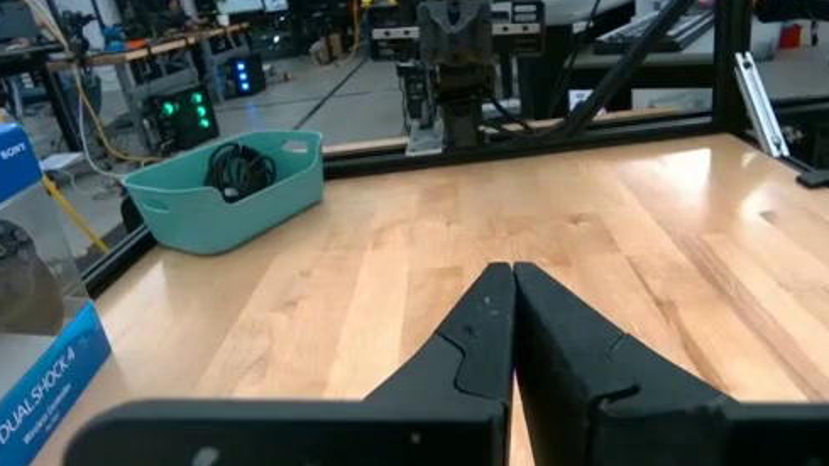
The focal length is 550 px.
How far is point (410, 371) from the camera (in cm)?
6.4
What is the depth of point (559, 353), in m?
0.071
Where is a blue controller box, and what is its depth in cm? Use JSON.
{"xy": [9, 336], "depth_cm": 32.7}
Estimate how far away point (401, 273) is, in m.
0.486
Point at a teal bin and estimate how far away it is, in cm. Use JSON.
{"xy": [202, 226], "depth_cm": 54.9}
